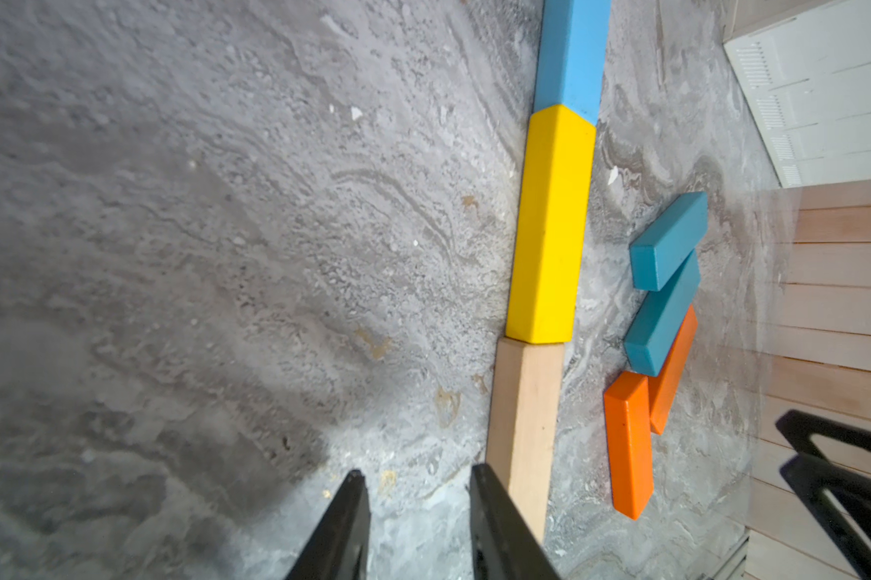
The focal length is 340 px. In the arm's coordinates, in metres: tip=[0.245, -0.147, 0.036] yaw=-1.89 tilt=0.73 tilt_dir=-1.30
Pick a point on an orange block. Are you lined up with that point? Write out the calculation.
Orange block: pixel (626, 396)
Spot straight below the gripper: (380, 443)
Error right in the picture ≈ 0.158 m
Error up in the picture ≈ -0.017 m (as if seen from straight overhead; perspective puts the point's pixel above the landing spot)
Picture right, in the arm's axes = (cos(yaw), sin(yaw)) = (cos(-1.89), sin(-1.89)) = (-0.314, -0.949)
Picture up, in the arm's axes = (-sin(yaw), cos(yaw)) = (0.949, -0.314)
Move = error right · picture right + error up · picture up = 0.158 · (-0.314, -0.949) + (-0.017) · (0.949, -0.314) = (-0.066, -0.145) m
Goal = tip + move = (0.245, -0.147) + (-0.066, -0.145) = (0.179, -0.292) m
Distance to move = √((-0.066)² + (-0.145)²) = 0.159 m
Lined up (within 0.02 m)? 0.159 ≥ 0.02, so no
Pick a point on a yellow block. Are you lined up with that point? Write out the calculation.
Yellow block: pixel (559, 152)
Spot straight below the gripper: (380, 443)
Error right in the picture ≈ 0.072 m
Error up in the picture ≈ 0.098 m
Picture right, in the arm's axes = (cos(yaw), sin(yaw)) = (cos(-1.89), sin(-1.89)) = (-0.314, -0.949)
Picture up, in the arm's axes = (-sin(yaw), cos(yaw)) = (0.949, -0.314)
Move = error right · picture right + error up · picture up = 0.072 · (-0.314, -0.949) + 0.098 · (0.949, -0.314) = (0.070, -0.099) m
Goal = tip + move = (0.245, -0.147) + (0.070, -0.099) = (0.315, -0.246) m
Distance to move = √(0.070² + (-0.099)²) = 0.121 m
Lined up (within 0.02 m)? 0.121 ≥ 0.02, so no
